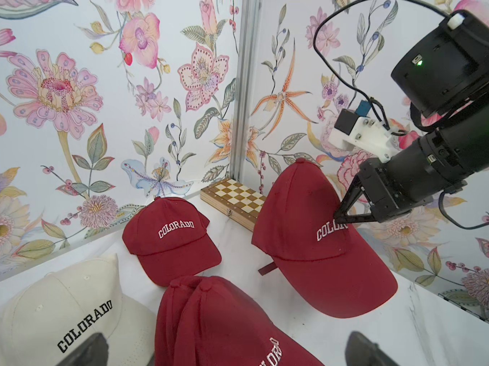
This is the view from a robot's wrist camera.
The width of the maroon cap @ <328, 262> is 11.4 centimeters.
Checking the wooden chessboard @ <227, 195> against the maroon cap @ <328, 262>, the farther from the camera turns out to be the wooden chessboard.
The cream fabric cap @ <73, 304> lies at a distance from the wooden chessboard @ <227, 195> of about 45.2 centimeters.
